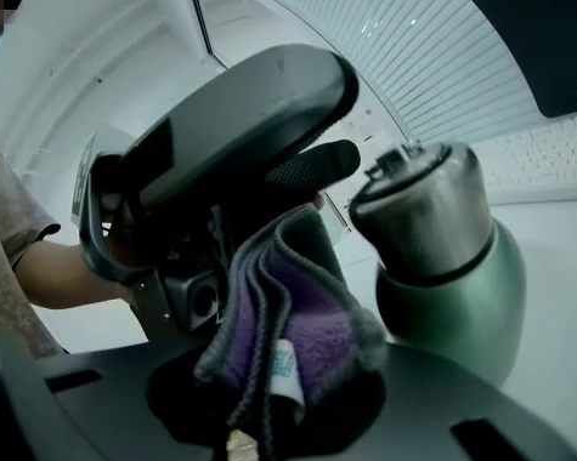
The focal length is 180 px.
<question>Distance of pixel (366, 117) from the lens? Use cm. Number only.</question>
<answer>164.8</answer>
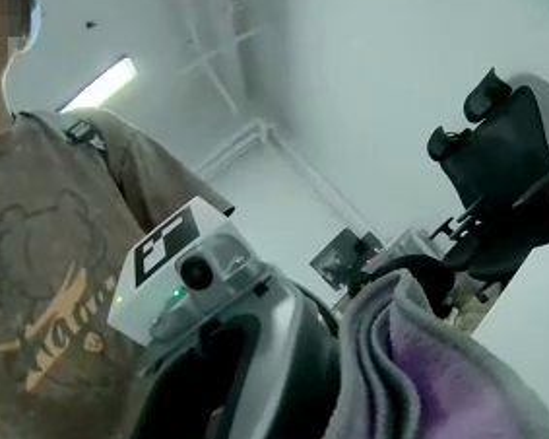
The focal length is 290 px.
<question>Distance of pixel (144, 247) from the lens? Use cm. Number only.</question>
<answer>20.4</answer>
